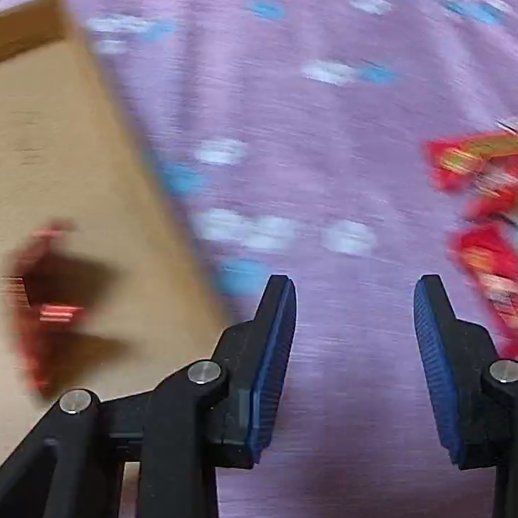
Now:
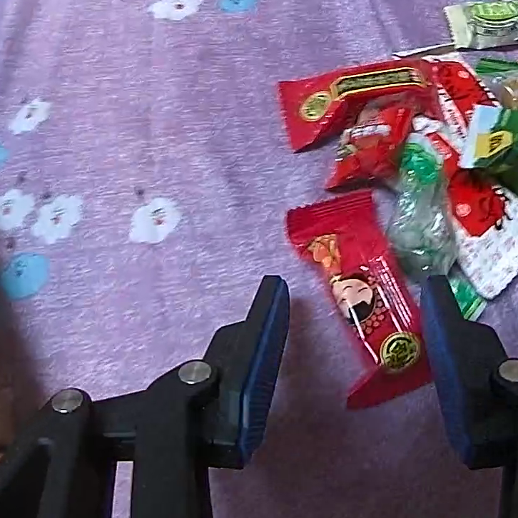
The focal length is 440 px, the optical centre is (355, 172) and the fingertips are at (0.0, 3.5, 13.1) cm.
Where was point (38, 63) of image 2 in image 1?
[215, 107]
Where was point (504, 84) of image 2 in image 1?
out of view
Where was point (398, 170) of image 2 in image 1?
out of view
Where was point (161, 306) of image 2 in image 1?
[365, 298]
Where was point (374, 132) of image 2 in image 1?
[504, 181]
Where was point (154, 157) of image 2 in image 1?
[337, 190]
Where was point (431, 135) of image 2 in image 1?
out of view
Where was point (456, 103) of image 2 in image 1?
out of view
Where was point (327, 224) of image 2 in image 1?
[478, 242]
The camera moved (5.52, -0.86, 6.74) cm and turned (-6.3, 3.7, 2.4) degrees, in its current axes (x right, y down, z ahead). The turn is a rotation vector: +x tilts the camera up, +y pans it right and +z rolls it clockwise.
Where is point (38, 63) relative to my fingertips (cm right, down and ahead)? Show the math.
Same point in image 1: (215, 107)
Lens distortion: too large to triangulate
Depth ≈ 16.8 cm
Right of the camera ≈ -15.4 cm
Down from the camera ≈ -5.3 cm
Offset = (right, down, depth) − fingertips = (-15.4, -5.3, 16.8) − (0.0, 3.5, 13.1) = (-15.4, -8.8, 3.7) cm
Between the fingers? no
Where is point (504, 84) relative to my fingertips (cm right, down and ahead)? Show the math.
Same point in image 1: out of view, so can't triangulate
Depth ≈ 18.3 cm
Right of the camera ≈ 6.6 cm
Down from the camera ≈ -3.9 cm
Offset = (right, down, depth) − fingertips = (6.6, -3.9, 18.3) − (0.0, 3.5, 13.1) = (6.6, -7.4, 5.2) cm
Between the fingers? no
